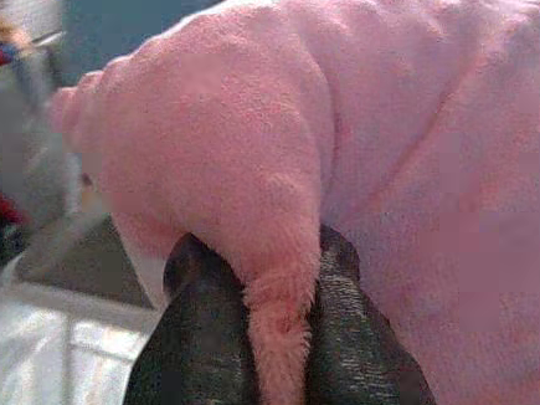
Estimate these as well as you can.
line length the surface at (86,133) to the surface at (494,97): 0.095 meters
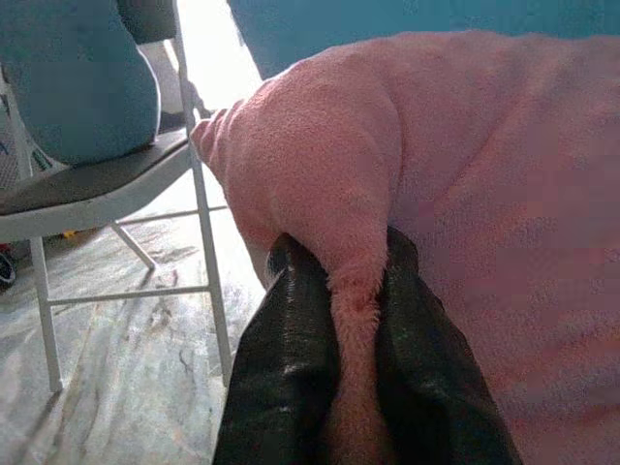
line length the surface at (325,266) to the surface at (469,350): 0.027 meters
